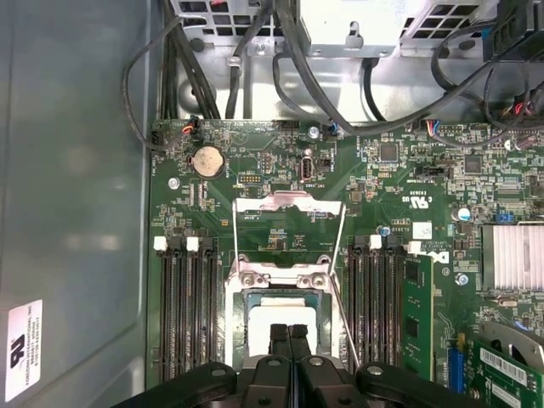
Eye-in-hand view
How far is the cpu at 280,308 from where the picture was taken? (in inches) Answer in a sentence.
The range from the camera to the cpu at 280,308 is 8.5 in.
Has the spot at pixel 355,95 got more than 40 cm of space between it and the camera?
no
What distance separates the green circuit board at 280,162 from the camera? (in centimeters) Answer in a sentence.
The camera sees the green circuit board at 280,162 at a depth of 23.0 cm.
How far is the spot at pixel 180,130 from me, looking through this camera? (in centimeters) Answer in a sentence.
The spot at pixel 180,130 lies at roughly 23.1 cm from the camera.
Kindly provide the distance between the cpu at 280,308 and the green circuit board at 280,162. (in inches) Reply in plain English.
Straight-line distance, the cpu at 280,308 to the green circuit board at 280,162: 3.8 in.
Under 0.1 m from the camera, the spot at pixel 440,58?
no
